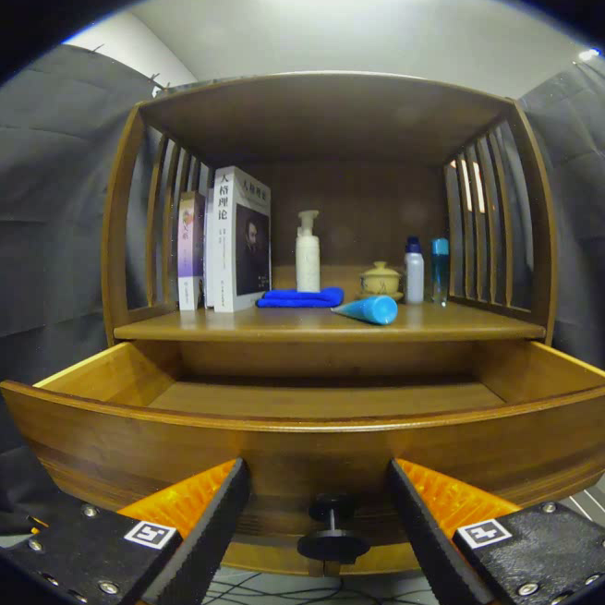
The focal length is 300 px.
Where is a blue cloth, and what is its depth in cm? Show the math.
Position in the image: (278, 298)
Edge pixels: (261, 297), (343, 297)
Size in pixels = 343 - 261 = 82 px
Actual size ≈ 13.9 cm
Distance = focal length · actual size / size in pixels = 300 · 13.9 / 82 = 50.9 cm
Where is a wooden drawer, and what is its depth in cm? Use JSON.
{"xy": [504, 444], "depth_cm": 14.0}
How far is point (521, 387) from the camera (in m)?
0.310
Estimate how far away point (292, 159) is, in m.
0.571
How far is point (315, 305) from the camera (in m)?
0.500
